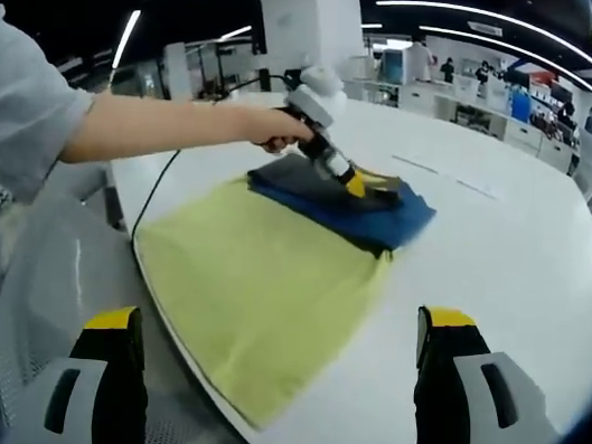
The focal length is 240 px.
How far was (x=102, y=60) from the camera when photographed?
315.2 cm

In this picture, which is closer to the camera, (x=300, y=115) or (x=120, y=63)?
(x=300, y=115)

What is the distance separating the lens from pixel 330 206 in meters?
0.375

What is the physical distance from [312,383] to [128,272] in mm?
297

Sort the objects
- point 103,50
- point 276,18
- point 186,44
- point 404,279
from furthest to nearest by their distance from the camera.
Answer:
1. point 186,44
2. point 103,50
3. point 276,18
4. point 404,279

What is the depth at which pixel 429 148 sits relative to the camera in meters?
0.583

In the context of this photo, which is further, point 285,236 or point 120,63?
point 120,63

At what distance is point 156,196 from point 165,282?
264 mm

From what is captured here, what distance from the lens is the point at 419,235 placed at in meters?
0.316

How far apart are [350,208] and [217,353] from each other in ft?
0.914

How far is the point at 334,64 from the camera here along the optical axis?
8.171ft

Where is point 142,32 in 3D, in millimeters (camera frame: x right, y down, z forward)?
(-3445, -4317, 3235)

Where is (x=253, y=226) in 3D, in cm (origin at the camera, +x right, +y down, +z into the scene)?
(-6.4, 0.7, 35.2)

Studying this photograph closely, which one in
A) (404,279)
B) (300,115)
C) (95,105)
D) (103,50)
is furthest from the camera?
(103,50)

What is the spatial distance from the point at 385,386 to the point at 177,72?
21.697ft

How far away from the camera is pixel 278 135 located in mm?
299

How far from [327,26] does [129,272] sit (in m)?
3.154

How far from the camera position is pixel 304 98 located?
0.274m

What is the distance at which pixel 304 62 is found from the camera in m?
2.518

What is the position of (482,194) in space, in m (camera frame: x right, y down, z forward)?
(0.404, -0.052, 0.391)

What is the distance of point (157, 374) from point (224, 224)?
0.796 feet

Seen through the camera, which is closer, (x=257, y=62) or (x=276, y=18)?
(x=276, y=18)

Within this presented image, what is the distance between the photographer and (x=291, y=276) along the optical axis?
10.76 inches
